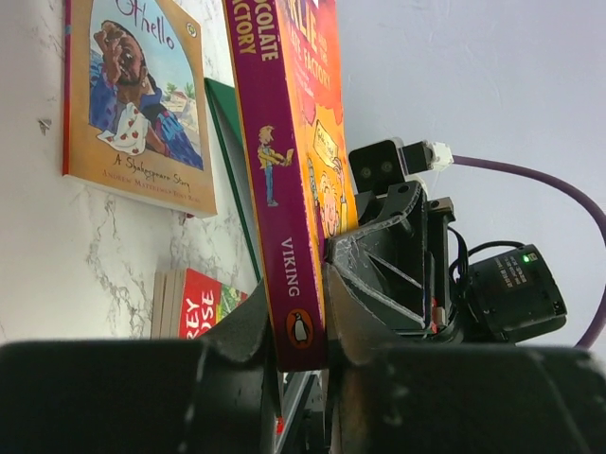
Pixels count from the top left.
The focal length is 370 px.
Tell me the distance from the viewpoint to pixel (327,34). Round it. I'd say 19 cm.
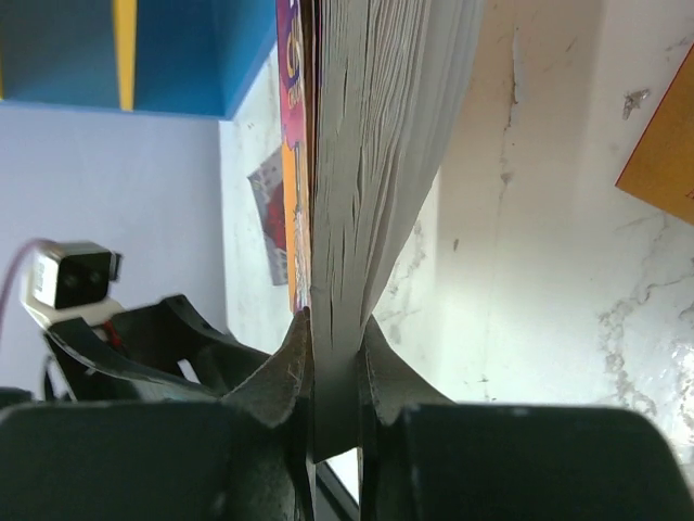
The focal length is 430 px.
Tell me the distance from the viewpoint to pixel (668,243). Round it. I'd say 14 cm.
